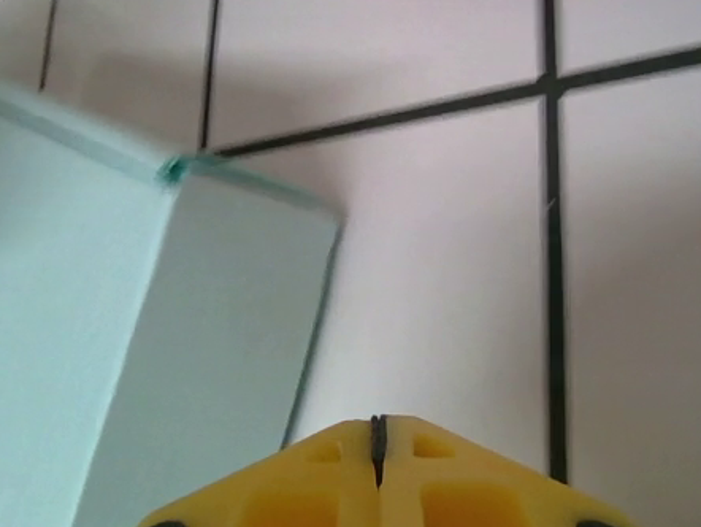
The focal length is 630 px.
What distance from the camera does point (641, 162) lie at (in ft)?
0.341

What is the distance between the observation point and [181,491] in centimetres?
12.5

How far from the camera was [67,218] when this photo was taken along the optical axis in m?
0.131

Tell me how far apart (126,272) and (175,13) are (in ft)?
0.369

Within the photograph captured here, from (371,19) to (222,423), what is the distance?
3.75 inches

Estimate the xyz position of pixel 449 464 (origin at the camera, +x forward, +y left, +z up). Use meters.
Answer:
(0.076, -0.012, -0.024)

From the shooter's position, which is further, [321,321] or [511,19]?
[321,321]

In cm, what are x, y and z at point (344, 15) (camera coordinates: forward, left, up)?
(14.9, 0.1, 6.1)

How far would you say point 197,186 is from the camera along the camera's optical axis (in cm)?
11.1

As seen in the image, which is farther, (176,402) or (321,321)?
(321,321)

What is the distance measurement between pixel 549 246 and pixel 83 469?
9.2 cm

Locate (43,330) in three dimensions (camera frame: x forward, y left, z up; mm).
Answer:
(131, 63, -14)

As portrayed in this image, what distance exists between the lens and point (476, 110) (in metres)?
0.124

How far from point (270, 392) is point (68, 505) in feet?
0.138

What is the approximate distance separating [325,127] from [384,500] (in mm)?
99

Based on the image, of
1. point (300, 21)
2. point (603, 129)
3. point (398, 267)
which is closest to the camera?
point (603, 129)

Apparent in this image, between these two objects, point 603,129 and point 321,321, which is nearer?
point 603,129

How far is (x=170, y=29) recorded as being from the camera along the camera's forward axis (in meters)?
0.194

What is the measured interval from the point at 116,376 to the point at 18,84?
195 millimetres

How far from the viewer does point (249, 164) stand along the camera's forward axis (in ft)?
0.537

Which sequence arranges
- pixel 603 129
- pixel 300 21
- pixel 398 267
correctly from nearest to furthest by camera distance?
1. pixel 603 129
2. pixel 398 267
3. pixel 300 21

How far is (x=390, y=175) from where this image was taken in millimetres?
135

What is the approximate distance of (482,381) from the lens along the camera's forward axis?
0.117 meters
